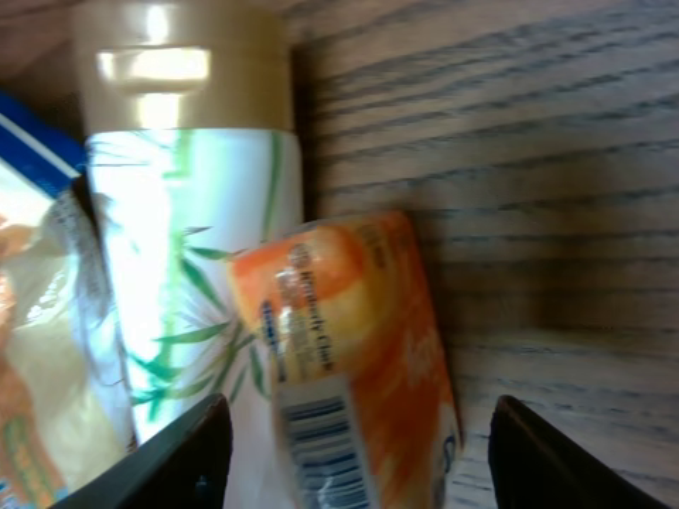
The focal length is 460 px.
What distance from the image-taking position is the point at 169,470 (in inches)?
2.69

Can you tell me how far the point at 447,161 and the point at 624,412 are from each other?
0.251 feet

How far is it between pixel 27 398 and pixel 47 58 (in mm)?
121

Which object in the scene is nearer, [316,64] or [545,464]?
[545,464]

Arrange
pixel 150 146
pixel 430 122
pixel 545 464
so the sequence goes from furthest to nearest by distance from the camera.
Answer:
pixel 430 122 → pixel 150 146 → pixel 545 464

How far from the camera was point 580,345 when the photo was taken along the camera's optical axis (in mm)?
112

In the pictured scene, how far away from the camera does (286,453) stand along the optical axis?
0.273 ft

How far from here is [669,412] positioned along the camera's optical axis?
0.348ft

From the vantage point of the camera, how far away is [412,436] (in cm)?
9.0

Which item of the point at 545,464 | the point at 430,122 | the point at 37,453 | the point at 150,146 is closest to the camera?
the point at 545,464

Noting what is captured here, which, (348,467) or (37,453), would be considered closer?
(348,467)

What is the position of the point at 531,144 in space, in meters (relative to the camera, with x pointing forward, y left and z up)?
(0.110, -0.047, 0.027)

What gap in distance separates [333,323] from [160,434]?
0.03 meters

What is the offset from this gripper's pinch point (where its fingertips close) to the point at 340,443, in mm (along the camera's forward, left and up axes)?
(-14, 4, 1)

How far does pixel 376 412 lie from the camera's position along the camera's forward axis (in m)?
0.08

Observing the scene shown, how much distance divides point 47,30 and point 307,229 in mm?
153

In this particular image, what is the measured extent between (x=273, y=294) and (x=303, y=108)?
71 millimetres

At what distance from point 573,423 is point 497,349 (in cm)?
2.6

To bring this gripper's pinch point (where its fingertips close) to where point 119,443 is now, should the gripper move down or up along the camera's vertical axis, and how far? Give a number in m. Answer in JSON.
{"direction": "down", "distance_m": 0.031}

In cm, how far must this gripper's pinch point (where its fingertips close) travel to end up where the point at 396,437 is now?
1.1

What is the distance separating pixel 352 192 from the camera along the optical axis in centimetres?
13.1

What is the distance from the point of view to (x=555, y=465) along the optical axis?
6.4 cm

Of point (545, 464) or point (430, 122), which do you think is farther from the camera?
point (430, 122)

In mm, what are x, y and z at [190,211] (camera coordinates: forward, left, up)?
(94, 30, 9)

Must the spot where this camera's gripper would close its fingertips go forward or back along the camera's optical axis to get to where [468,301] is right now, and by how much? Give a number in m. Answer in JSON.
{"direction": "forward", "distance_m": 0.027}

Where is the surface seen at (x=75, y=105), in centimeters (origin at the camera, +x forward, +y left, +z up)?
(17.0, 9.6, 5.4)

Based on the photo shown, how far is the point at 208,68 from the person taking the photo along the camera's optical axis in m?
0.09
